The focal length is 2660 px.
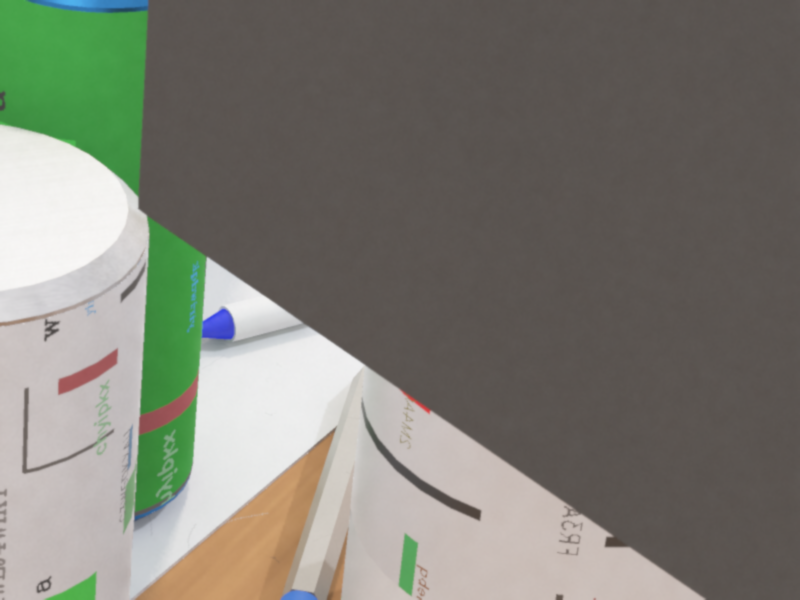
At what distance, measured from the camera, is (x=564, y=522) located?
0.49 metres

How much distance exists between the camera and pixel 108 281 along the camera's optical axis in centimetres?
47.9

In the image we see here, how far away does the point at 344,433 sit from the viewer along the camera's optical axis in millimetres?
621

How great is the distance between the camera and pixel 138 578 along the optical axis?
58.0cm

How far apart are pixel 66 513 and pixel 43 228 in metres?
0.05

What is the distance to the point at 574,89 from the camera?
1.103 feet

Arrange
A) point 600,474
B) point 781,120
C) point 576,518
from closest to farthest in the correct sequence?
1. point 781,120
2. point 600,474
3. point 576,518

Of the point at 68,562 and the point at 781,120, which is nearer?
the point at 781,120

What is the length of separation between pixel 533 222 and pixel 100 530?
0.18 m

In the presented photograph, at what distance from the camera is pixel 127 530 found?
522mm

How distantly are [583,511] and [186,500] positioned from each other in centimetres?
26.0

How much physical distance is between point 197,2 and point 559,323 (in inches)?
3.16

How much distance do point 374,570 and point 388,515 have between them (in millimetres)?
16

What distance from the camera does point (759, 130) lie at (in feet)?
1.03

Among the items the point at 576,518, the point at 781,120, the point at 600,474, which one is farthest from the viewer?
the point at 576,518

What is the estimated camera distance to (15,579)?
496 mm

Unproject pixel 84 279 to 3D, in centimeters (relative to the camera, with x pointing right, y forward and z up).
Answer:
(-5.6, 47.6, 0.4)

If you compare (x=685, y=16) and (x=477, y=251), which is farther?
(x=477, y=251)

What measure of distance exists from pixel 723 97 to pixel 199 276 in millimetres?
273

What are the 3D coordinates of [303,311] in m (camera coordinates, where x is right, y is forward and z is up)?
(-0.014, 0.394, -0.002)

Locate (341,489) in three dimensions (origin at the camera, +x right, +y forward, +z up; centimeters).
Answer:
(-1.3, 60.1, -4.3)

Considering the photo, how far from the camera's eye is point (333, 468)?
0.61m
